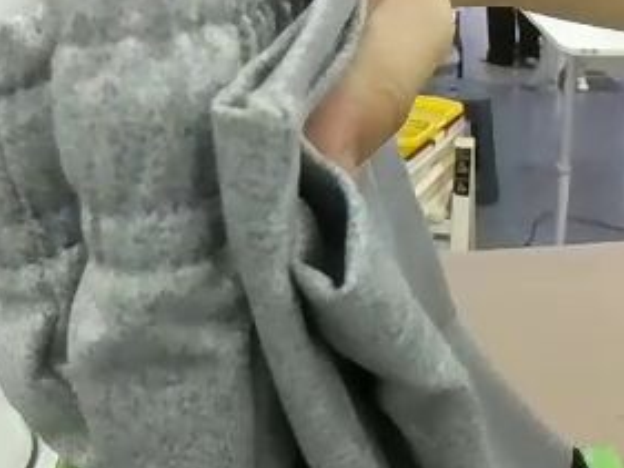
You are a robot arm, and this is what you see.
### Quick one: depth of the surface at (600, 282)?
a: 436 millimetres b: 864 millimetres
b

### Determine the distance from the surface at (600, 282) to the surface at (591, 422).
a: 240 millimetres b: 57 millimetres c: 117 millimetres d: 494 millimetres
a

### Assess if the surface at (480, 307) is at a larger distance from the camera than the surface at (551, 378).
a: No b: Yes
b

